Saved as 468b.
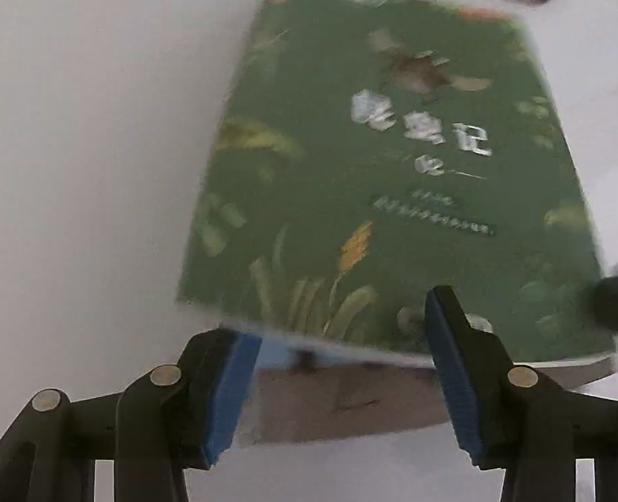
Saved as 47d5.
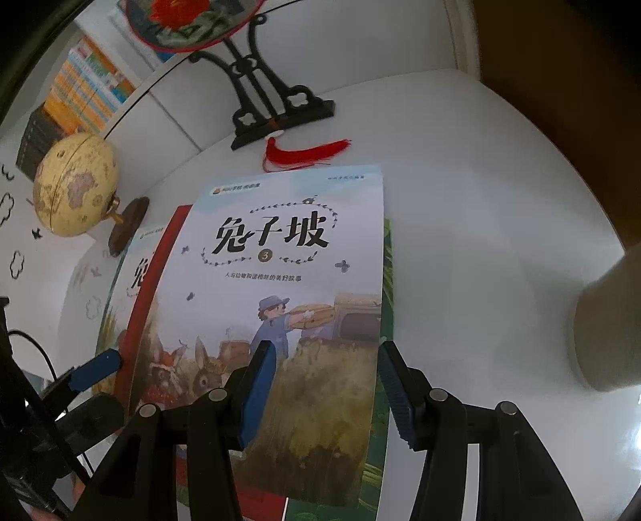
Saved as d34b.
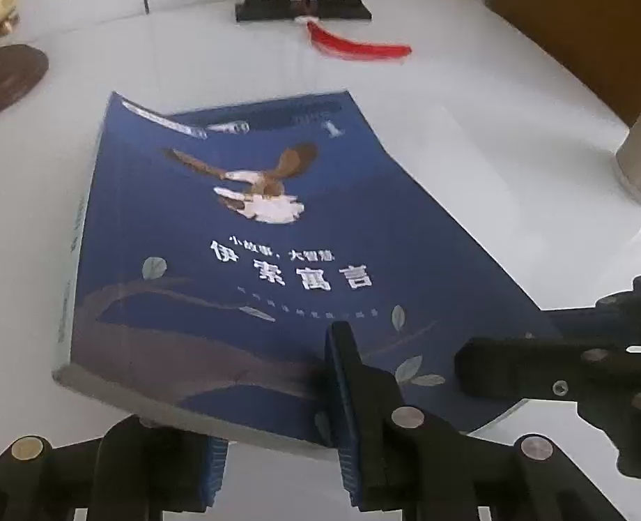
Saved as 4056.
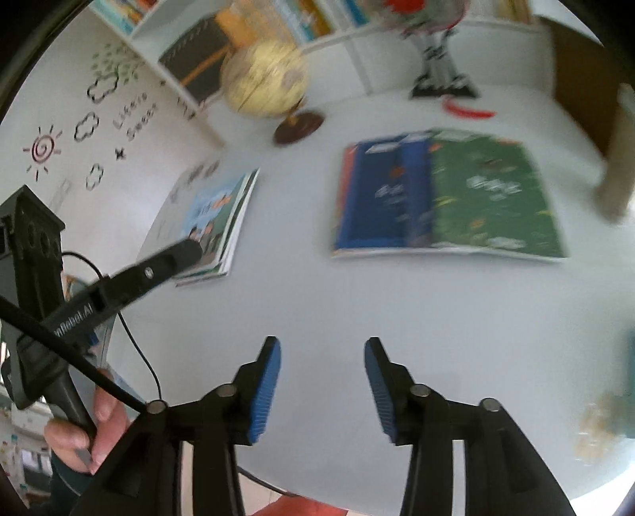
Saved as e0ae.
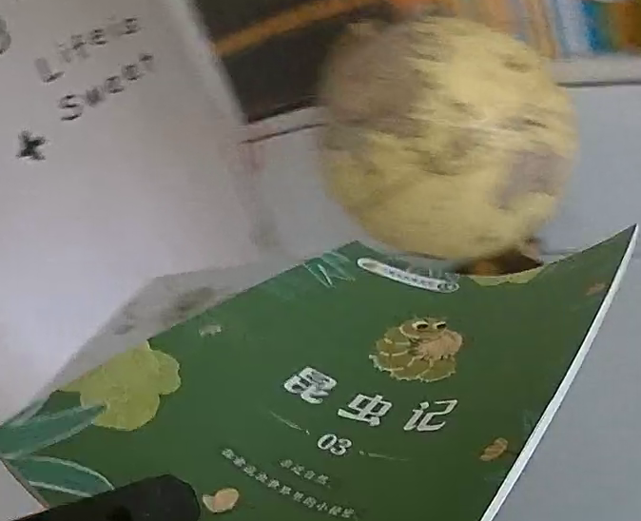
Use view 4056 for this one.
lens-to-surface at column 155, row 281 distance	10.1 cm.
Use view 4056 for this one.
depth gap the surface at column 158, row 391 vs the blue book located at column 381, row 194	4.8 cm.
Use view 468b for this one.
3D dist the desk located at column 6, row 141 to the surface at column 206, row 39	13.8 cm.
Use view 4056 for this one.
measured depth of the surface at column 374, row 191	30.5 cm.
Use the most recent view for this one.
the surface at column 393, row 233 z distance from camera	41.3 cm.
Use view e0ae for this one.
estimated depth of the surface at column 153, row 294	87.8 cm.
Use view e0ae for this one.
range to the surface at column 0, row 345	146.5 cm.
